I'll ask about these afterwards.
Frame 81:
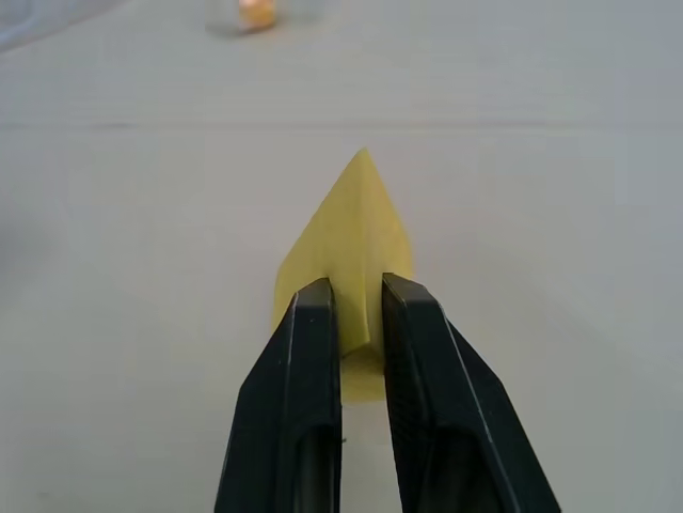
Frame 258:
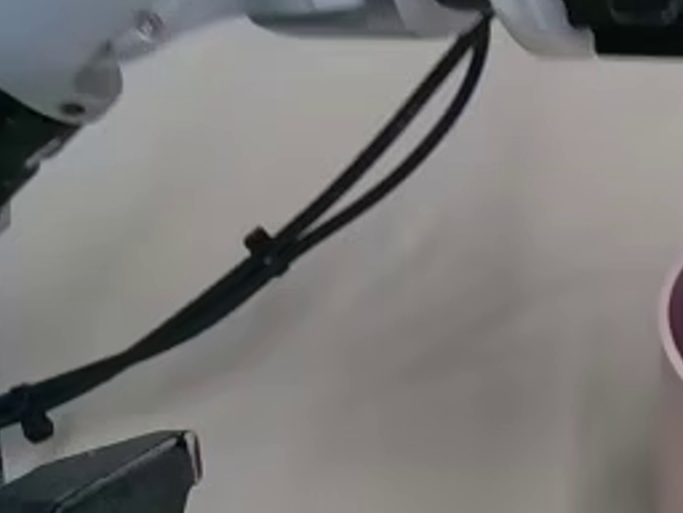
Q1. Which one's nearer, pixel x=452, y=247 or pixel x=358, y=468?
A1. pixel x=358, y=468

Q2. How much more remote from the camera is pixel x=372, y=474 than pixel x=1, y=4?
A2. 9.5 centimetres

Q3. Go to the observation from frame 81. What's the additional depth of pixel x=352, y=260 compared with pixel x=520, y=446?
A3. 2.9 centimetres

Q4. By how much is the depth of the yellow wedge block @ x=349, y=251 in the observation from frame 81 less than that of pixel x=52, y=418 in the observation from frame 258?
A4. 27.2 centimetres

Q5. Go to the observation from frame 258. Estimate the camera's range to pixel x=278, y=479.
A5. 33.4 centimetres

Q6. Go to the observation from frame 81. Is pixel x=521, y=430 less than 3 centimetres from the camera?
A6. no

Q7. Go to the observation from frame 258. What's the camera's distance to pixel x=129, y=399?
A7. 37.1 centimetres

